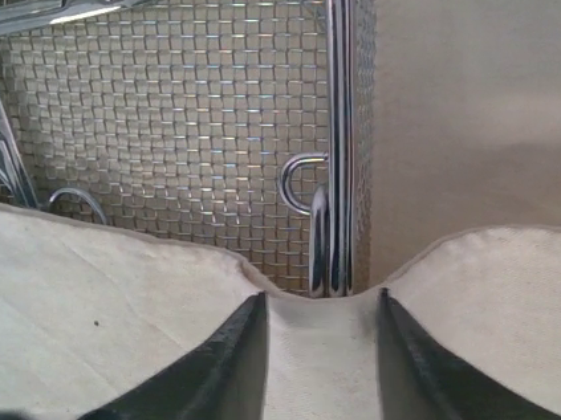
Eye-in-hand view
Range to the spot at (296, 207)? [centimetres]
In this image, the depth of the spot at (296, 207) is roughly 20.8 centimetres.
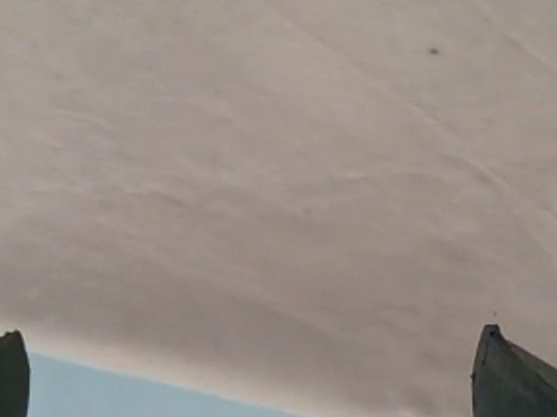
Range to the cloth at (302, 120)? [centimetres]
In this image, the depth of the cloth at (302, 120) is roughly 29.3 centimetres.
